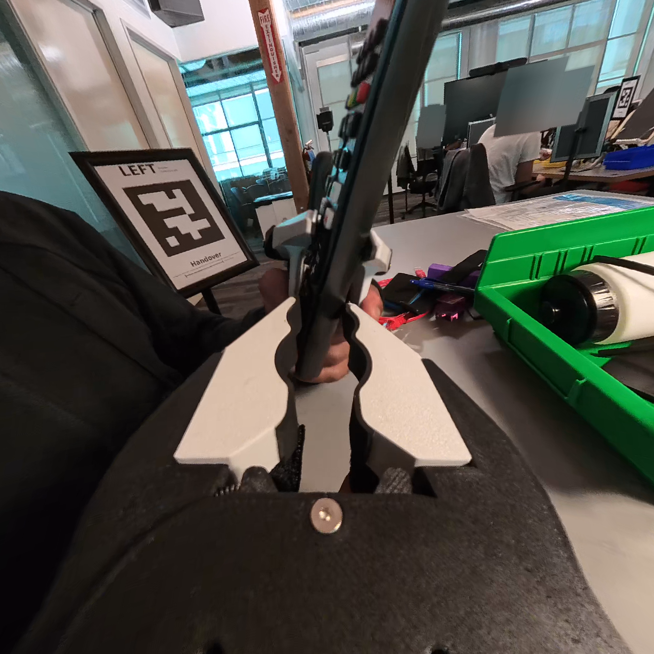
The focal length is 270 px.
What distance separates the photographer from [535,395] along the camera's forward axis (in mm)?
223

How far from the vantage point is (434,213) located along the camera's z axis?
4.094m

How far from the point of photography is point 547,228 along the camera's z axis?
0.259 meters

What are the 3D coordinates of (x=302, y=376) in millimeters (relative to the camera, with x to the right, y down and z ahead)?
(-14, 29, 158)

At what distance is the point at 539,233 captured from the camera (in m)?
0.261

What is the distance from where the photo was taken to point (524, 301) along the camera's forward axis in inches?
11.27

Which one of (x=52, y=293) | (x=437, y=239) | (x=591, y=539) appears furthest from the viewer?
(x=437, y=239)

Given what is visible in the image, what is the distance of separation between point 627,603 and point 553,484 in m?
0.053

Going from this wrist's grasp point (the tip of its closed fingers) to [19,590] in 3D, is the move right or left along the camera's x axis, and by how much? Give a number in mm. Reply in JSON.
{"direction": "left", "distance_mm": 167}

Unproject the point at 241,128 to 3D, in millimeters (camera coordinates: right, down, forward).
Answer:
(-1416, -3299, 4554)

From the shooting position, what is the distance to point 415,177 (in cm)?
412.2

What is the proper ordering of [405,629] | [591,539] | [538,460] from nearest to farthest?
[405,629]
[591,539]
[538,460]

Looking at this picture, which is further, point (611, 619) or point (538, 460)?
point (538, 460)

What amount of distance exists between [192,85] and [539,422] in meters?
5.573

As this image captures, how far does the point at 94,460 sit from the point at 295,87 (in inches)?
207.73

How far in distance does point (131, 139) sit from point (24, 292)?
3.197 metres

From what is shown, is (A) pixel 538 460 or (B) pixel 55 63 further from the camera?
(B) pixel 55 63

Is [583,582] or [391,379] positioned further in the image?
[391,379]

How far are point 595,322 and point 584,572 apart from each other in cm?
17.6

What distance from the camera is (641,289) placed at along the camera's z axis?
212mm

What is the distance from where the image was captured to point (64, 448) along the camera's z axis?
0.188 m

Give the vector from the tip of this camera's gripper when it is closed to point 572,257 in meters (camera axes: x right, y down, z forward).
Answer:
(0.242, -0.054, 0.115)

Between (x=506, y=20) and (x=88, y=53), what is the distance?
6003 millimetres

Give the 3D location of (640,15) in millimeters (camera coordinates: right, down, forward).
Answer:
(4802, -4771, 4198)

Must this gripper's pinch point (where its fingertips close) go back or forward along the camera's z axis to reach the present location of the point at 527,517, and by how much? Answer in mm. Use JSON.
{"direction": "back", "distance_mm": 98}

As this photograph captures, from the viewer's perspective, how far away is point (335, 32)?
12.666 ft

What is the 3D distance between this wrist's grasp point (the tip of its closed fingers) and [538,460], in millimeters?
177
